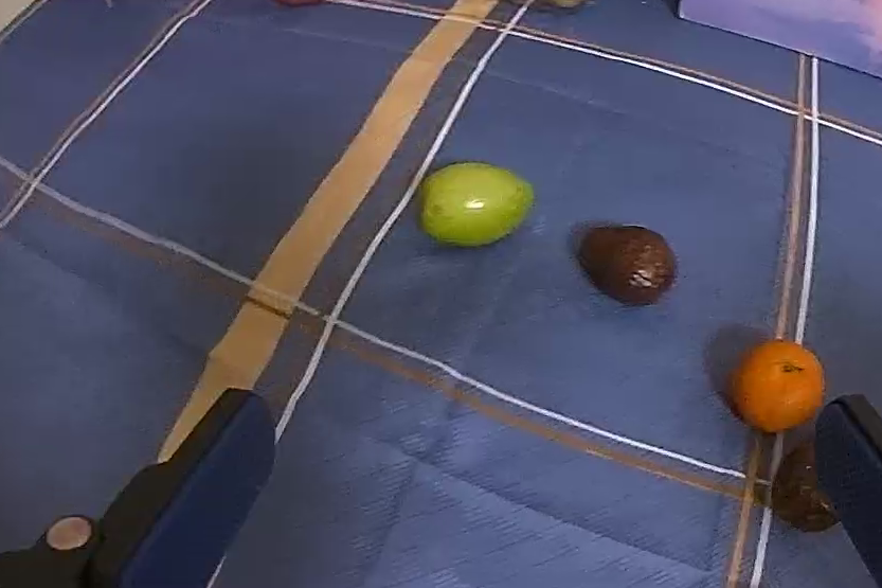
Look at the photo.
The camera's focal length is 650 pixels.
If a sheet slid horizontally across the camera's lens and covered the dark round fruit located at 630,263 before the green fruit located at 471,206, which side did it come in from, right or left? Answer: right
Were the green fruit located at 471,206 swapped with the dark round fruit located at 630,263, would the green fruit located at 471,206 move toward the left side of the frame? Answer: no
